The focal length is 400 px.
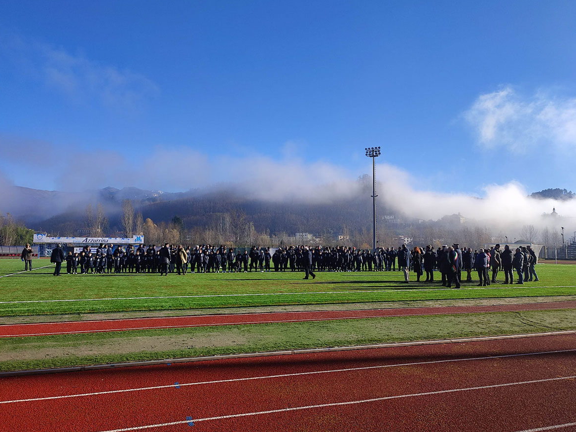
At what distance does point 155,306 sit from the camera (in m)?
12.4

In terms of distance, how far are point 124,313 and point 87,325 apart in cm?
160

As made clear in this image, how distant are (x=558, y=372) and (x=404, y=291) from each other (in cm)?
1033

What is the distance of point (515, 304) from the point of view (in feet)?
44.9

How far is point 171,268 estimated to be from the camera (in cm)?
2983

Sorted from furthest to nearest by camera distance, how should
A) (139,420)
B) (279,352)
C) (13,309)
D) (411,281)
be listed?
(411,281), (13,309), (279,352), (139,420)

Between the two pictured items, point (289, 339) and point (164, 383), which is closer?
point (164, 383)

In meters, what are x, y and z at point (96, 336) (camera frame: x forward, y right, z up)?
(8.62, -4.11, -2.58)

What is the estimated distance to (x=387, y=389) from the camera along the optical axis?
579 cm

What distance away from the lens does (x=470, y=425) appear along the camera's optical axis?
4686 mm

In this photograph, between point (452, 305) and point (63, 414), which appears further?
point (452, 305)

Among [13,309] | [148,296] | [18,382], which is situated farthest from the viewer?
[148,296]

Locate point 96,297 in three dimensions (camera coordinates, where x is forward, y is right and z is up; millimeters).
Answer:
(14250, -6794, -2886)

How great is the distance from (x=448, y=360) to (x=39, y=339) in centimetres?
811

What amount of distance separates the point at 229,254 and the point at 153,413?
22.6 m

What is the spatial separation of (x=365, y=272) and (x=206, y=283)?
12944mm

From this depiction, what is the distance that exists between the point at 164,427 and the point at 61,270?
1079 inches

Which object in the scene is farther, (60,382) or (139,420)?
(60,382)

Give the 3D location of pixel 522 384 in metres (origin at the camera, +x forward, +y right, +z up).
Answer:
(6.02, 3.54, -2.55)

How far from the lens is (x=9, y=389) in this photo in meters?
5.58

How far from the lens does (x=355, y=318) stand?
36.0ft

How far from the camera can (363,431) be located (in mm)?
4538

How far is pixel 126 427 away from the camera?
4564 mm
